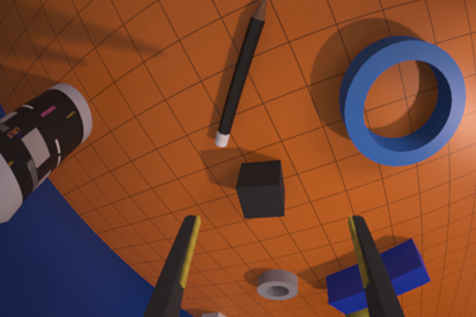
how far from the roll of tape at (434,125) are the gripper tips right now
Give it in cm.
Answer:
roughly 17.0 cm
If we only count the gripper's forward direction, how far is the roll of tape at (277,279) from the fingertips (cm)?
Answer:
roughly 9.7 cm
Is it a move to the right to line the TCP up with the pencil? True or false?
Answer:
false
Euclidean distance, fingertips → the bottle (cm)?
Answer:
roughly 18.9 cm
